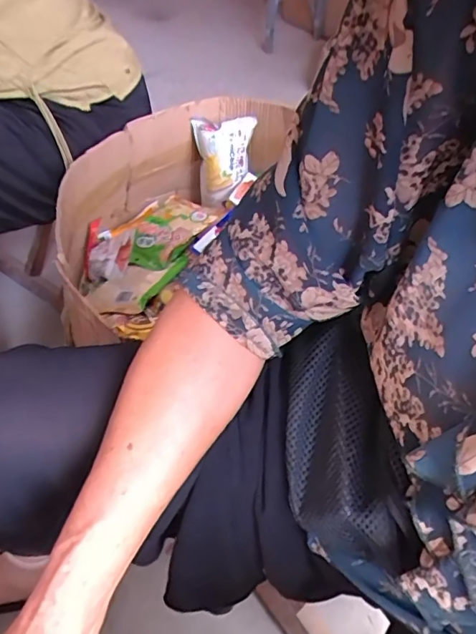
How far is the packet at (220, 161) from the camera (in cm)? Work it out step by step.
Endpoints: (224, 121), (224, 202)
Actual size: about 14.0 cm
Size in pixels = 202 - 121 = 81 px
Focal length: about 500 px
Depth = focal length * actual size / size in pixels = 500 * 14.0 / 81 = 86.4 cm
